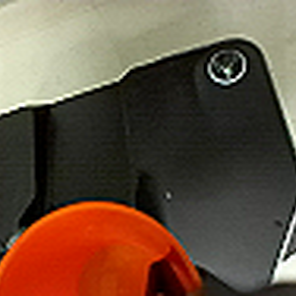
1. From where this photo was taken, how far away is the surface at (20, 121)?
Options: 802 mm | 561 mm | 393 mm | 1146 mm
561 mm
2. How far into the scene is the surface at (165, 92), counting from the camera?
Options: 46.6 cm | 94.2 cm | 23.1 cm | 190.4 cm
46.6 cm
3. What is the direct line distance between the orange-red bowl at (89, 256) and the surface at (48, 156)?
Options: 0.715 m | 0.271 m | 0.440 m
0.440 m
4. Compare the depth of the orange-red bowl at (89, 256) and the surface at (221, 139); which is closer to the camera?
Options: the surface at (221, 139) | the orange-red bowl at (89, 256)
the orange-red bowl at (89, 256)
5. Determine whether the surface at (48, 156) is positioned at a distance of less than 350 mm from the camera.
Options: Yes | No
No
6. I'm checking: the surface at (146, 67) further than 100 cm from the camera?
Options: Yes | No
No
